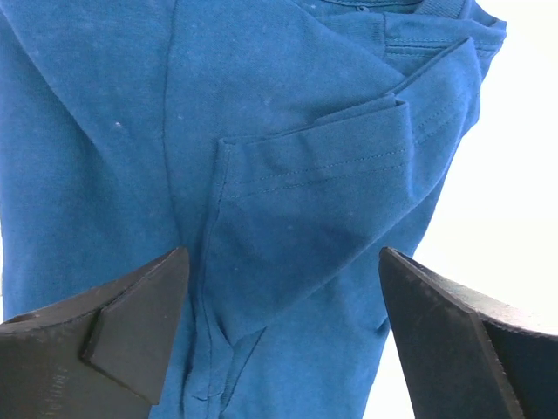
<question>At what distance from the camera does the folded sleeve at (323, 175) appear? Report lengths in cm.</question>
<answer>Roughly 16.5 centimetres.</answer>
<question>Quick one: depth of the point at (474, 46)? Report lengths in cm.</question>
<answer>15.6 centimetres, roughly.</answer>
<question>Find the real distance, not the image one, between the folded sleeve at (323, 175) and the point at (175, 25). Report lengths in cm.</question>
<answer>Straight line: 9.1 centimetres.</answer>
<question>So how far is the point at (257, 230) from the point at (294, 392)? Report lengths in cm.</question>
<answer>About 9.7 centimetres.</answer>
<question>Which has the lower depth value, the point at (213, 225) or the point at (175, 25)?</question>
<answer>The point at (175, 25) is closer to the camera.</answer>
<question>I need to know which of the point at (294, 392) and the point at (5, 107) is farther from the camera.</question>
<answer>The farther one is the point at (294, 392).</answer>
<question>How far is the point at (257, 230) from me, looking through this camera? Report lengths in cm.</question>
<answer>Close to 17.5 centimetres.</answer>
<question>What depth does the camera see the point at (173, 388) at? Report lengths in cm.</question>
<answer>Approximately 16.8 centimetres.</answer>
